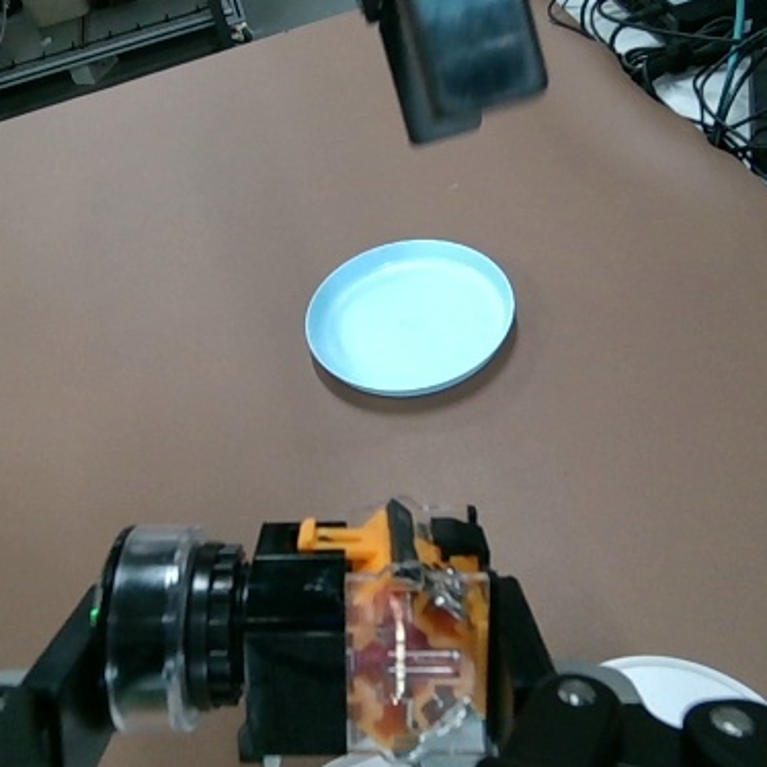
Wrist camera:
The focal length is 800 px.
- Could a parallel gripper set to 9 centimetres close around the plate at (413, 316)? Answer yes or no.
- No
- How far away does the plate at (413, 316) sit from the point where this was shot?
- It's roughly 71.7 centimetres from the lens.
